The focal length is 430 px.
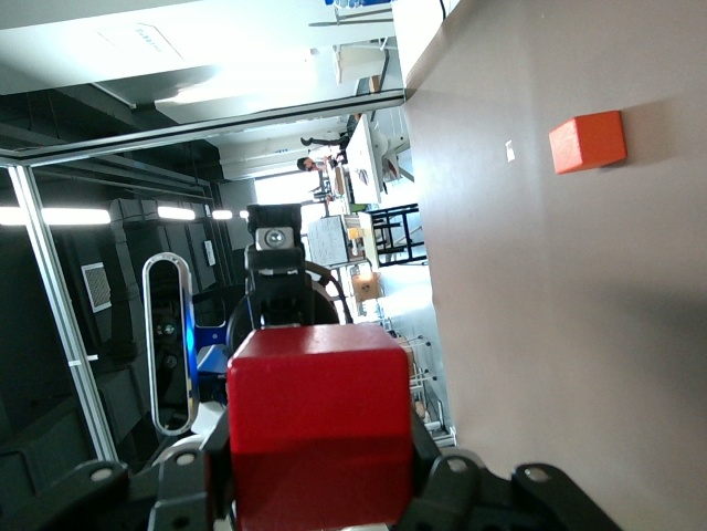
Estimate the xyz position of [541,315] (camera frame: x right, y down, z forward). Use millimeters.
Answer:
(284, 74, 653)

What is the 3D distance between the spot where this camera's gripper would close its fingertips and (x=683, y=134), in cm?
37.8

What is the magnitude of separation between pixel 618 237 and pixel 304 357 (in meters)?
0.445

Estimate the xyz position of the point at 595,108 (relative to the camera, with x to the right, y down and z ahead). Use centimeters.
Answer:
(25.5, -16.8, 45.0)

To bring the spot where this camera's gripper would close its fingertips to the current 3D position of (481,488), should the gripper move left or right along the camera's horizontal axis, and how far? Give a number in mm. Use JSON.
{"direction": "right", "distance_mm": 42}

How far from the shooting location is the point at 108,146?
4.154 ft

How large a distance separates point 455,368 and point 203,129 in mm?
1016

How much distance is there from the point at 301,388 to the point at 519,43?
0.615 meters

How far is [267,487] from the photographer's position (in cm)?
11.9

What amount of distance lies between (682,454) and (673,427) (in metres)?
0.025

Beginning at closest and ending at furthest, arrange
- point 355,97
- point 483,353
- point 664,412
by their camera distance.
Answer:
1. point 664,412
2. point 483,353
3. point 355,97

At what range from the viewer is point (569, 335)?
1.914 ft

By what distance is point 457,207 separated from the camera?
95.6cm

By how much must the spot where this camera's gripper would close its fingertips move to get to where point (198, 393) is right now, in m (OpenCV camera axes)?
(-0.111, 0.037, 0.164)

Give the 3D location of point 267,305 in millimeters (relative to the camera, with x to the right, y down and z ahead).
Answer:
(-55, 24, 265)

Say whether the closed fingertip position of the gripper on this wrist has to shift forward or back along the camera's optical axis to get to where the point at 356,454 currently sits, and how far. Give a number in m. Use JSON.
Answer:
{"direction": "back", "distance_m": 0.044}

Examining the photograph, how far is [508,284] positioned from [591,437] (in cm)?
27.7

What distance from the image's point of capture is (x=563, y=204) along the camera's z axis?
1.779ft

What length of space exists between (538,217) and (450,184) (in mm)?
390

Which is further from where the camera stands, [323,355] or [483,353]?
[483,353]

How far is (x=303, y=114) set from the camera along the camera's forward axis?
4.195 ft

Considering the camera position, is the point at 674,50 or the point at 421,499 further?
the point at 674,50

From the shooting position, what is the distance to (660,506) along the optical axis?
46.3 cm

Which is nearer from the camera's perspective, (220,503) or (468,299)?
(220,503)

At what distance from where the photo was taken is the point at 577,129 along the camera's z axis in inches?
16.47

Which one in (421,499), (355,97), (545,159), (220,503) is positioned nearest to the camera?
(421,499)

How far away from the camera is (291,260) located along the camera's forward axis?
0.867 feet
